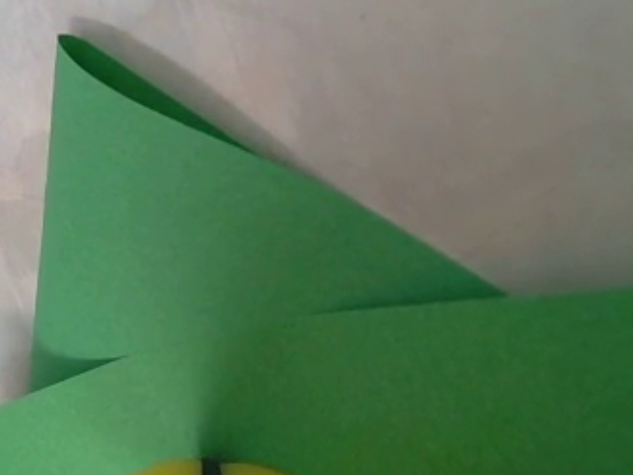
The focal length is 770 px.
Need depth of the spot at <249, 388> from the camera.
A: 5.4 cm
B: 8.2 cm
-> B
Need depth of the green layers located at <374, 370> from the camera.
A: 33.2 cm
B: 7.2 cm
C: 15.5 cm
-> B
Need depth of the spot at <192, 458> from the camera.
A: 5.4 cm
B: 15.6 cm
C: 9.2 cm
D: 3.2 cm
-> C
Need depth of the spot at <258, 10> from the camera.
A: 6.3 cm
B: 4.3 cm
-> A
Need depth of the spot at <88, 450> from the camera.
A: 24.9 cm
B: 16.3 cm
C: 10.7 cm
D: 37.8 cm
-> C
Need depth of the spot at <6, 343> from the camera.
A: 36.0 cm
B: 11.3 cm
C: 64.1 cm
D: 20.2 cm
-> B
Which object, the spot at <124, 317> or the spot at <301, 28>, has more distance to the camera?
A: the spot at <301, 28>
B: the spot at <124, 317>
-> B
